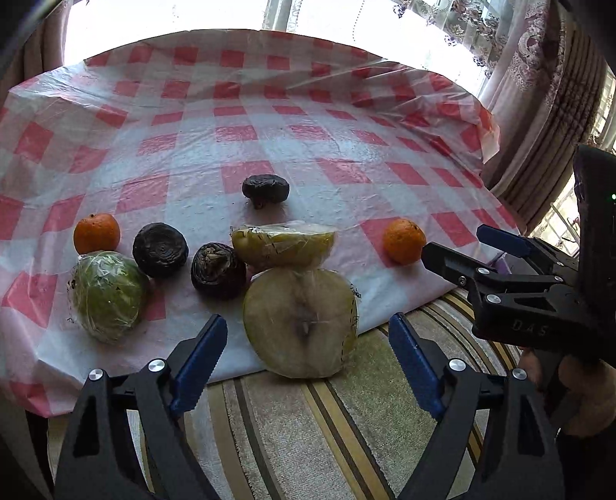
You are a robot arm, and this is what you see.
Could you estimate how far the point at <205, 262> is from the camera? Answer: 13.8cm
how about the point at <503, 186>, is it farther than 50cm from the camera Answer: yes
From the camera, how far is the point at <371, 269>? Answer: 18.8cm
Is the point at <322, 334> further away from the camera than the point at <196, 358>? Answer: yes
